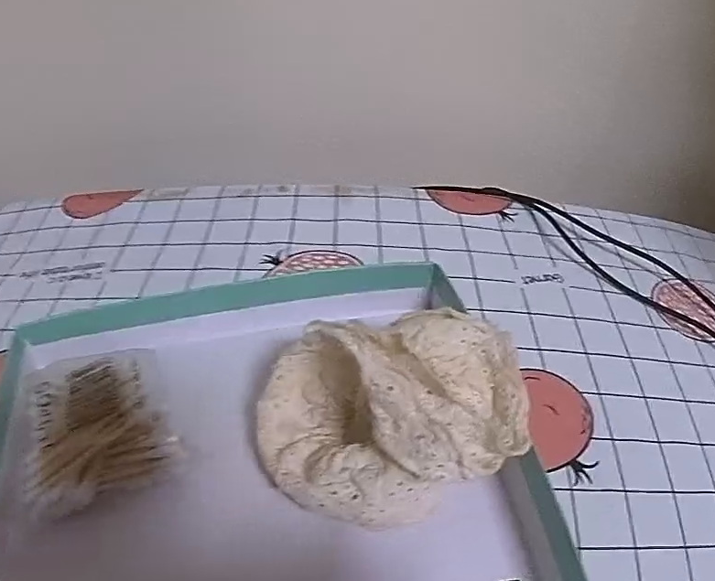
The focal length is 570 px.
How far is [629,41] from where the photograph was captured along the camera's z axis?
394 millimetres

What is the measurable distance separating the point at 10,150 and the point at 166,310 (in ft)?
1.091

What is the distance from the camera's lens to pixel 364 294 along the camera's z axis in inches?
12.15

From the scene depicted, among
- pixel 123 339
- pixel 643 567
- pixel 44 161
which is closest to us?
pixel 643 567

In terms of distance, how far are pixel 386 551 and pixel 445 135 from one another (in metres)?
0.357

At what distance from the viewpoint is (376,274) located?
1.003 feet

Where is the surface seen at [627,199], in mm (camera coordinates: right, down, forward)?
(252, -94, 479)

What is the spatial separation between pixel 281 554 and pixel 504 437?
10.0cm

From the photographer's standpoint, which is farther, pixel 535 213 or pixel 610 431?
pixel 535 213

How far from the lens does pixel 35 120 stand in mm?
453

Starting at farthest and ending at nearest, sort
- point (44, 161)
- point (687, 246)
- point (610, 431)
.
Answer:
1. point (44, 161)
2. point (687, 246)
3. point (610, 431)

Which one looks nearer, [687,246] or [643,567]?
[643,567]

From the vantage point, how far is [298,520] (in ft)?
0.702

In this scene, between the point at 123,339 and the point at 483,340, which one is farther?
the point at 123,339

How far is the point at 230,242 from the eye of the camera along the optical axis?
376mm

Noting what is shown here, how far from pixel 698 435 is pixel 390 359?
18.8 cm

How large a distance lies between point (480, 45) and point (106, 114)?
321 millimetres

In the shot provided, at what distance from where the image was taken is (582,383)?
28.5cm

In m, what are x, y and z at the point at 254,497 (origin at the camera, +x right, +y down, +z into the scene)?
(-0.042, 0.086, 0.221)

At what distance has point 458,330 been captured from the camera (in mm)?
239

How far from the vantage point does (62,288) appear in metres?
0.339

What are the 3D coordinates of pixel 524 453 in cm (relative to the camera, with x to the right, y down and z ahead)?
(6.7, 6.0, 20.8)

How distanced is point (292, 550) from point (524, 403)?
0.111 m
